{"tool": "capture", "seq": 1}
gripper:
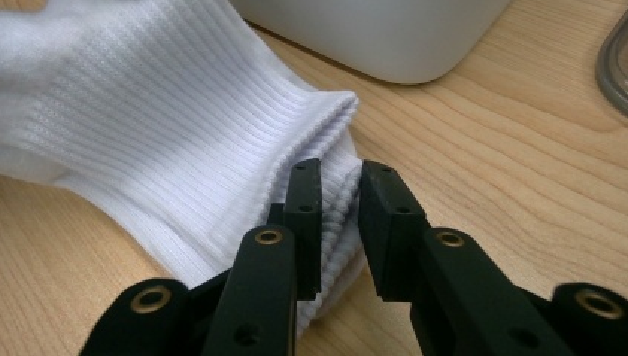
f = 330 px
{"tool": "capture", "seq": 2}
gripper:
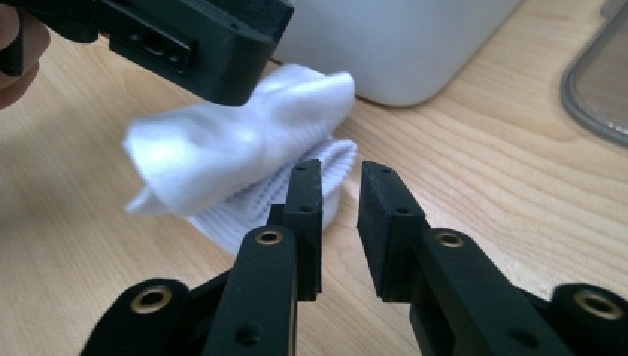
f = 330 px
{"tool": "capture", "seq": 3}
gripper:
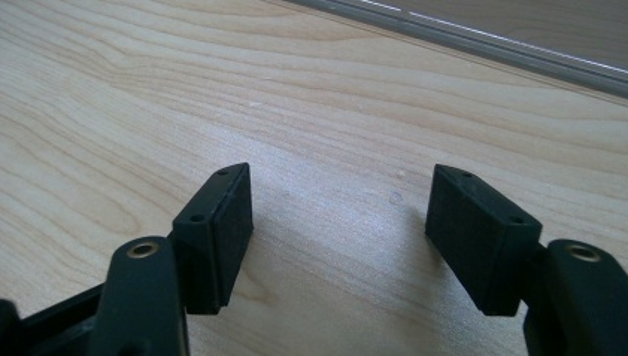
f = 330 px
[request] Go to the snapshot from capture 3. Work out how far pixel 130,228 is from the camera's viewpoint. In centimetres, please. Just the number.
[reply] 10.9
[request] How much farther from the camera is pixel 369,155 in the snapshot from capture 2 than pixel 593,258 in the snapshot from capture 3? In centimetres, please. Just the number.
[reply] 11.5
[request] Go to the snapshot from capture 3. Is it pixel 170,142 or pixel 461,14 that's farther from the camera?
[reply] pixel 461,14
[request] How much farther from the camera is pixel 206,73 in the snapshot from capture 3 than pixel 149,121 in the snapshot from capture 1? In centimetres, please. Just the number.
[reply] 2.5
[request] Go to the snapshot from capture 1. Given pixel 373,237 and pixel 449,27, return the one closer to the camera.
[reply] pixel 373,237
